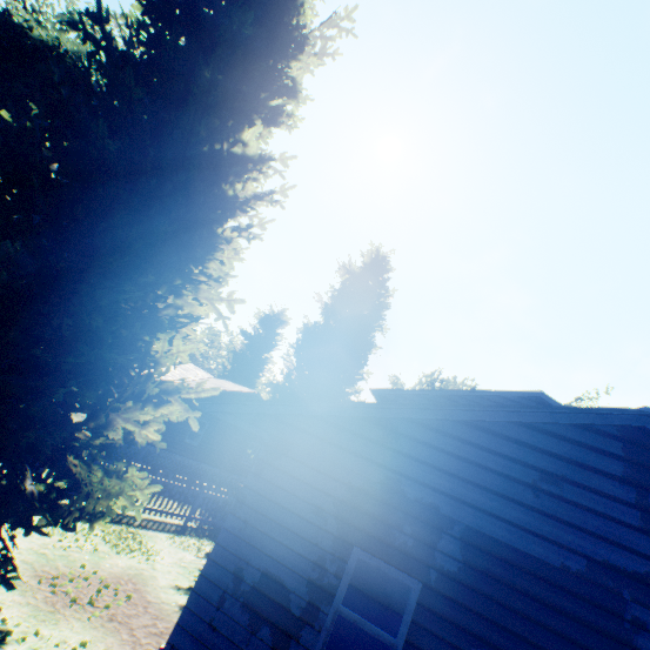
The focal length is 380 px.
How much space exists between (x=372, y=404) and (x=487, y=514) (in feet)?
7.23

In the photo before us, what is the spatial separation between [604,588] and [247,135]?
9774mm

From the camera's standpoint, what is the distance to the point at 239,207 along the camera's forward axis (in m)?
7.64

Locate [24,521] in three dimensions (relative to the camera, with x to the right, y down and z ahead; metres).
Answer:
(-5.10, 3.35, 6.60)

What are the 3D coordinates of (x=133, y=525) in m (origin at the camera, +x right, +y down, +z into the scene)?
(-6.33, 6.69, 12.73)

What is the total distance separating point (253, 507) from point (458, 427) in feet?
11.7

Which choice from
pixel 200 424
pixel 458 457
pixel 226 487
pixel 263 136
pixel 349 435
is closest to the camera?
pixel 458 457

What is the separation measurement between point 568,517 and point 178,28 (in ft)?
32.7

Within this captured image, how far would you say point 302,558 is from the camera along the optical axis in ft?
18.4

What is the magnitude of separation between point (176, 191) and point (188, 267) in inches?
77.6

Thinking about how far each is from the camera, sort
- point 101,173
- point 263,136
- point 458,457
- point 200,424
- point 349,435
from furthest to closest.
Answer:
1. point 200,424
2. point 263,136
3. point 101,173
4. point 349,435
5. point 458,457

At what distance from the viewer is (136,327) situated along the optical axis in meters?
6.43

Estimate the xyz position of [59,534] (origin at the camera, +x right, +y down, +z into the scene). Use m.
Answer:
(-6.86, 5.44, 10.02)

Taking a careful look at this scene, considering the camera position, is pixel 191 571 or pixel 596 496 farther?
pixel 191 571

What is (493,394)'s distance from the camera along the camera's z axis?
48.6ft

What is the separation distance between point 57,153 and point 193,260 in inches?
115

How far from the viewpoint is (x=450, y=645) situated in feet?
15.4

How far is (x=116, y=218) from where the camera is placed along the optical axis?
7040mm

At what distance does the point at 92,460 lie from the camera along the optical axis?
6.34 meters

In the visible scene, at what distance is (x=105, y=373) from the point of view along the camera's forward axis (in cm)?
664

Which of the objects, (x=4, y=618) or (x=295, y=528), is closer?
(x=295, y=528)

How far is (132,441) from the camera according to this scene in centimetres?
901

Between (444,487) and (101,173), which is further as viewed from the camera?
(101,173)
